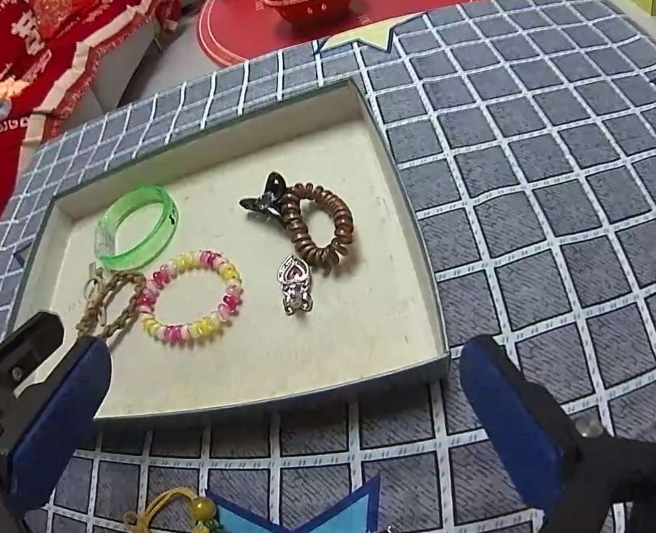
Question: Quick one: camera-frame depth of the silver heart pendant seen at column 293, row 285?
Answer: 22.8 cm

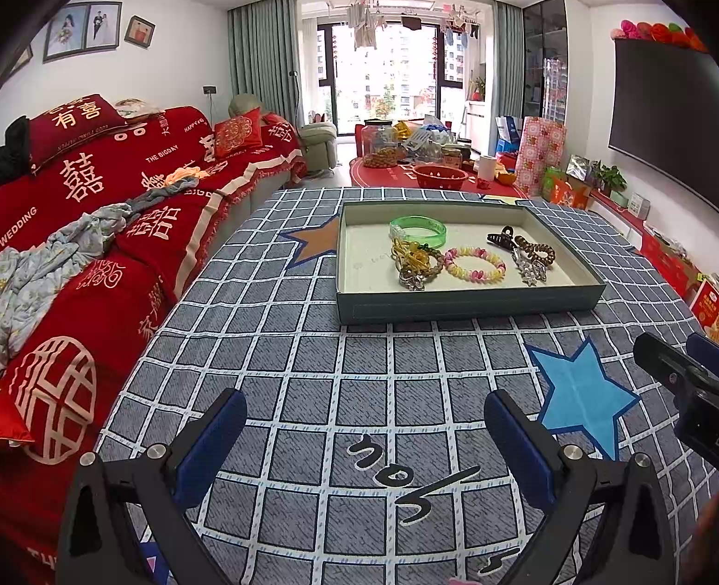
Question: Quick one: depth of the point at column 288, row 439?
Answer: 16.6 cm

